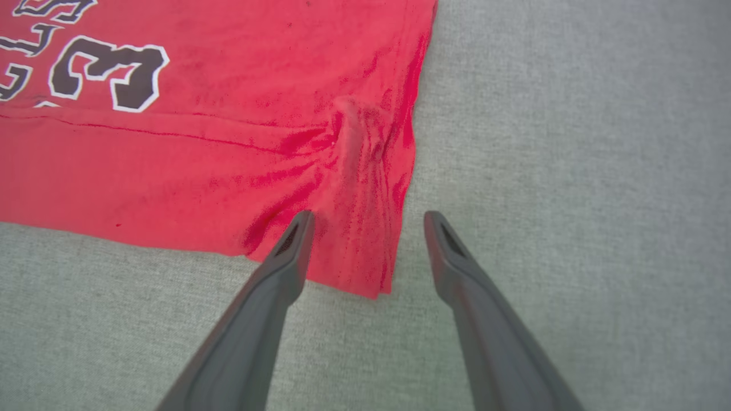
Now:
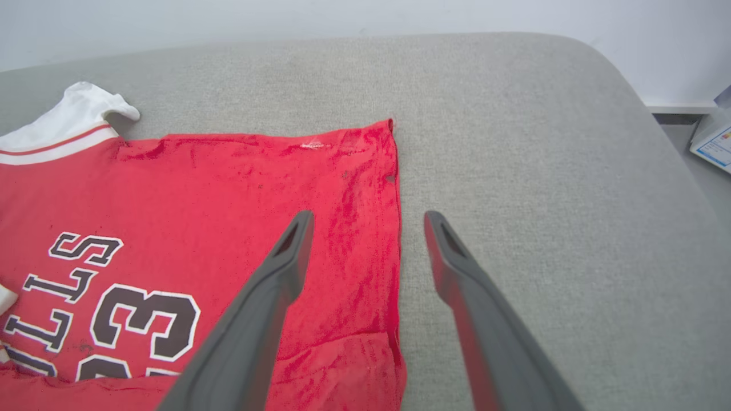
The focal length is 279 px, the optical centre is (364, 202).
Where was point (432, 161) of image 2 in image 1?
[542, 113]
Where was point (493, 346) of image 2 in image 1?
on the gripper
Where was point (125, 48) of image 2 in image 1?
out of view
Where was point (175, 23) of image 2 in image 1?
out of view
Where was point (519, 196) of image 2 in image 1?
[668, 193]
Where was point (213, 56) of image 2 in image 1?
out of view
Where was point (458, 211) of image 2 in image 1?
[574, 206]
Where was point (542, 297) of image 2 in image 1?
[667, 356]
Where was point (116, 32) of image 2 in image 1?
out of view
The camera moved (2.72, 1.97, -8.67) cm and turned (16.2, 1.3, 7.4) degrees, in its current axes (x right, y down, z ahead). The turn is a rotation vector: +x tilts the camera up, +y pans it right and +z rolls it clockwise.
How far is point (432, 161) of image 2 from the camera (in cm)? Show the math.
Match in image 1: (542, 113)
Lens distortion: small
With the camera's turn undone = (542, 113) rotated by (-16.2, -1.3, -7.4) degrees = (516, 175)
Parallax in x = 516 - 432 = 84 px
Pixels from centre = 516 - 364 = 152 px
Depth = (focal length × move right - pixels from centre × move ahead) / parallax = (279 × 2.72 - 152 × (-8.67)) / 84 = (758.88 - (-1317.84)) / 84 = 2076.72 / 84 = 24.7 cm
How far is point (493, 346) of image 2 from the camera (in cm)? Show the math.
Match in image 1: it moves with the camera, so can't triangulate
Depth by eye ≈ 6.2 cm
